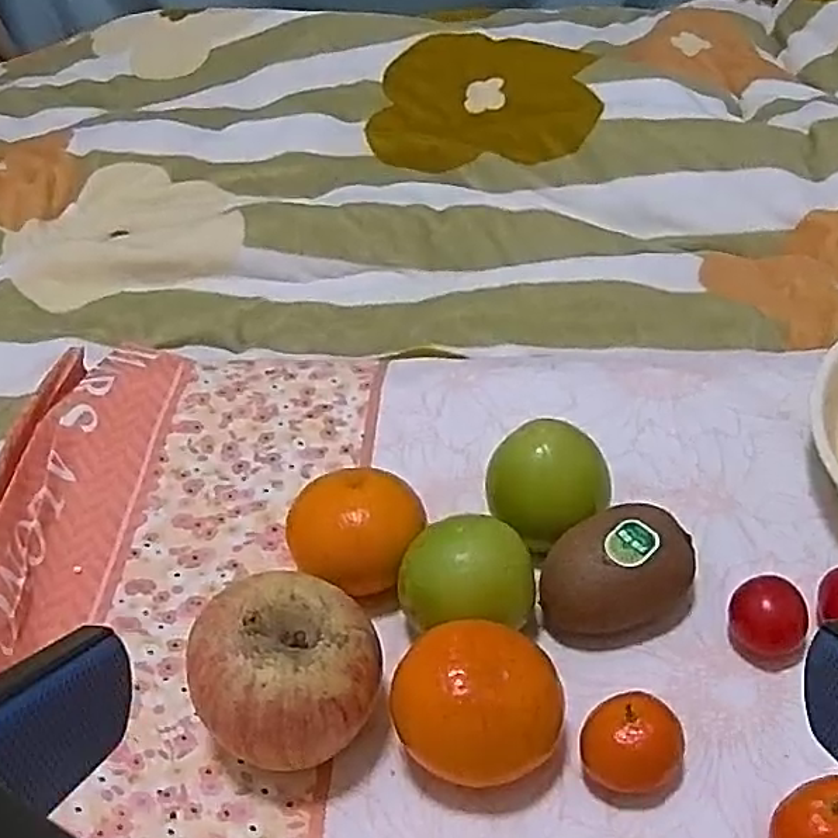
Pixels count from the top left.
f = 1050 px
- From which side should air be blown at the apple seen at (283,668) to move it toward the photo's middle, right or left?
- left
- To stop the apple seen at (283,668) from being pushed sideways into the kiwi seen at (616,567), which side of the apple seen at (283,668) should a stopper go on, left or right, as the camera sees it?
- right
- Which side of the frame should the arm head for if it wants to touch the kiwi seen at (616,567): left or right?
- right
